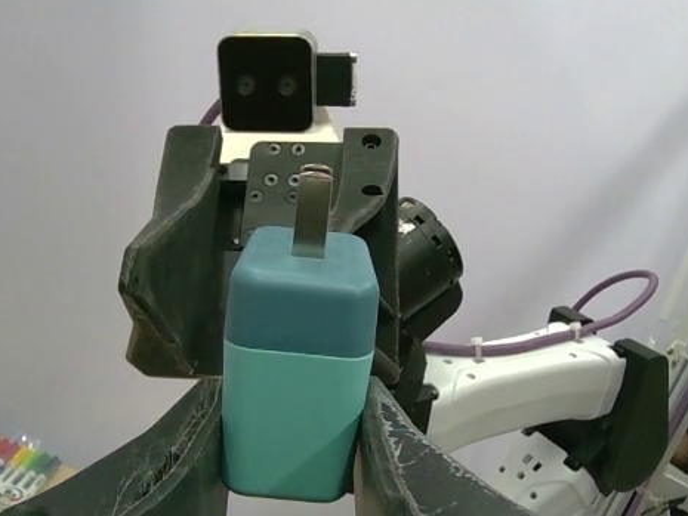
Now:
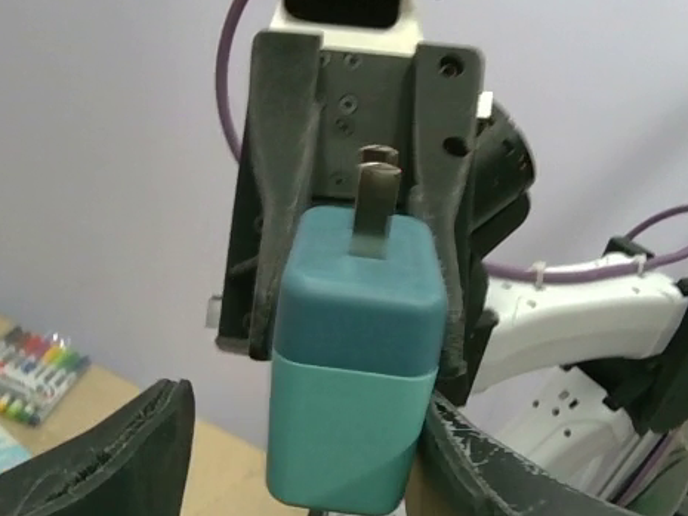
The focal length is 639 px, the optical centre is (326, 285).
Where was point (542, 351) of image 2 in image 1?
[488, 420]
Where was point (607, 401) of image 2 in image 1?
[568, 462]
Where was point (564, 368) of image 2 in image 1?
[525, 433]
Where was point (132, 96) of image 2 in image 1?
[97, 199]
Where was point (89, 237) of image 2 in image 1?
[57, 336]
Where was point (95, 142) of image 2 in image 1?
[62, 244]
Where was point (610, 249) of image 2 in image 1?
[552, 319]
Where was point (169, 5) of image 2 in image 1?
[131, 114]
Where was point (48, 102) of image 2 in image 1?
[16, 209]
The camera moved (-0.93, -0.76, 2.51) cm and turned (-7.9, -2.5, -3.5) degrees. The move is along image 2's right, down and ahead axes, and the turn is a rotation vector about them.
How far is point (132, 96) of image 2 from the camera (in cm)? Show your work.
In image 1: (97, 199)
Lens distortion: small
Without the rotation = (97, 199) rotated by (7.9, 2.5, 3.5) degrees = (130, 96)
Disparity in x = 130 − 132 = -2 px, too small to triangulate
Estimated depth ≈ 72.3 cm
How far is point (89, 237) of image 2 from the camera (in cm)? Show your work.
In image 1: (57, 336)
Lens distortion: small
Without the rotation = (57, 336) rotated by (7.9, 2.5, 3.5) degrees = (89, 232)
Disparity in y = 232 − 237 = -5 px, too small to triangulate
Estimated depth ≈ 77.5 cm
